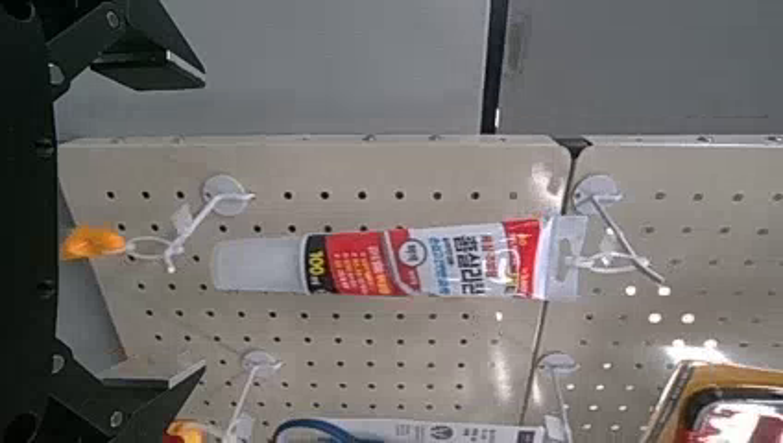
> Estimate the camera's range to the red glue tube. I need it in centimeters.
21.9 cm
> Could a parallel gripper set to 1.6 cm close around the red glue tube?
nope
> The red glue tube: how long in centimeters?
20.1 cm
